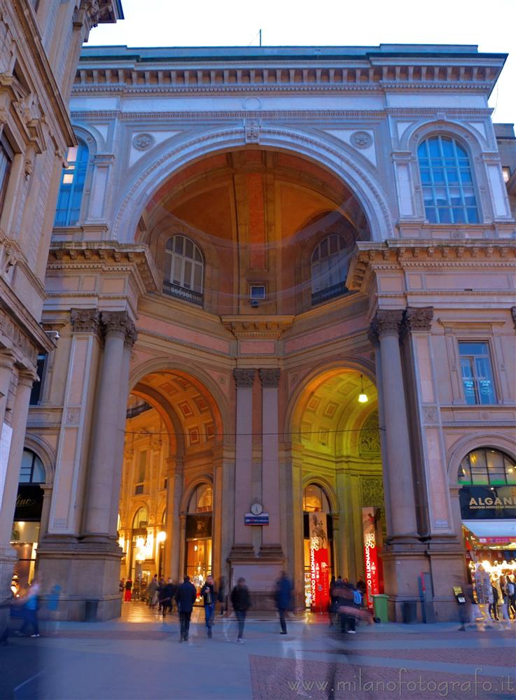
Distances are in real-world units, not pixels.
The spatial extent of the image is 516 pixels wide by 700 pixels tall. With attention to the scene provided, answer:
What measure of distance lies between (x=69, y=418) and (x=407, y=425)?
39.1ft

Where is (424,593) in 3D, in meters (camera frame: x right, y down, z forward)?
(5.19, 7.57, 18.97)

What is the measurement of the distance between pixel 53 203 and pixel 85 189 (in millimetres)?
9164

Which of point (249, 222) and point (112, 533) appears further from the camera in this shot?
point (249, 222)

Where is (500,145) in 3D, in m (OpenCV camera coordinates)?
(11.29, -9.51, 28.31)

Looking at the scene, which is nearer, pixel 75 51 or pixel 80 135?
pixel 75 51

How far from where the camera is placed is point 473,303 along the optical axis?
22.7 meters

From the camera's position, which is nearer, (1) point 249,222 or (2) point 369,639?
(2) point 369,639

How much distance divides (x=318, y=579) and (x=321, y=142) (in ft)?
62.4

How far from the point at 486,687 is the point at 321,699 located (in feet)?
8.00

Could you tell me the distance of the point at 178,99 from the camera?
88.6 ft

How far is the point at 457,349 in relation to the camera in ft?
73.2

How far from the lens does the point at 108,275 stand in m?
23.3

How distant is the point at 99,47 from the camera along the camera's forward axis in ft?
89.4

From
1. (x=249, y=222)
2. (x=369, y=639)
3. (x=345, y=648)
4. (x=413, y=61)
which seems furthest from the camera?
(x=249, y=222)

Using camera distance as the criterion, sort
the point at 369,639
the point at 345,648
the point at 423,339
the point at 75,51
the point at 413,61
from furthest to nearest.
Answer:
1. the point at 413,61
2. the point at 423,339
3. the point at 75,51
4. the point at 369,639
5. the point at 345,648

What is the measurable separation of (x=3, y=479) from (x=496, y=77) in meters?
25.0

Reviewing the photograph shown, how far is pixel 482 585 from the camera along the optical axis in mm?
19422

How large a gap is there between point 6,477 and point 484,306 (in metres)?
17.2

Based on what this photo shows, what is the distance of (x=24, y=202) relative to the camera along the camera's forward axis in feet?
47.7

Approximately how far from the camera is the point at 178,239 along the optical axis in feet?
99.1

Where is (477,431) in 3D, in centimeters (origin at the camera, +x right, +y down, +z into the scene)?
(762, 283, 2112)

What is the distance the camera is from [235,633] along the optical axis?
52.8 feet
